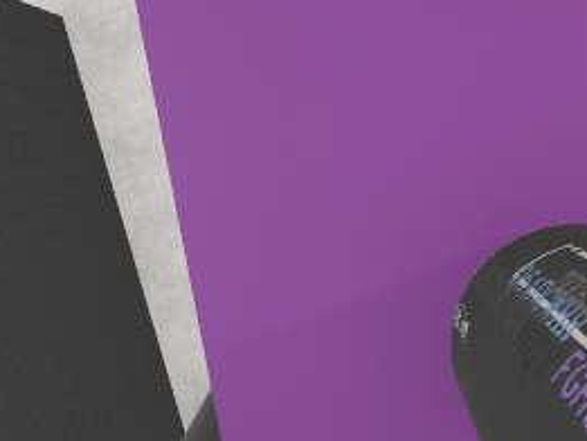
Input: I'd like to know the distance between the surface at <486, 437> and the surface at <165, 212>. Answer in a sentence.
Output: It comes to 35.0 inches.
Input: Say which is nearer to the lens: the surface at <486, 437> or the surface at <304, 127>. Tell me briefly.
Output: The surface at <486, 437>, I think.
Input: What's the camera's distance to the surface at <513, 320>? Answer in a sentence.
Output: The surface at <513, 320> sits about 6.1 inches away.
